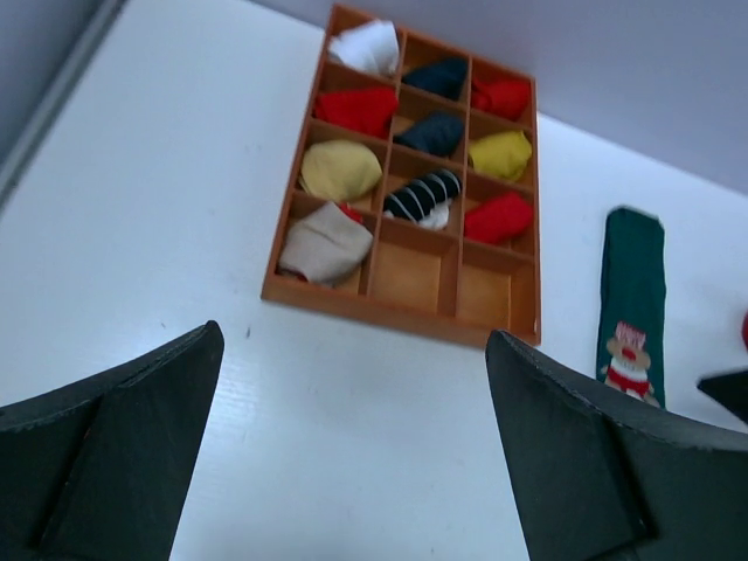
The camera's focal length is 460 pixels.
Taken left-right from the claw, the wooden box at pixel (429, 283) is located 6 cm to the right.
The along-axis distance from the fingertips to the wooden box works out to 22 cm.
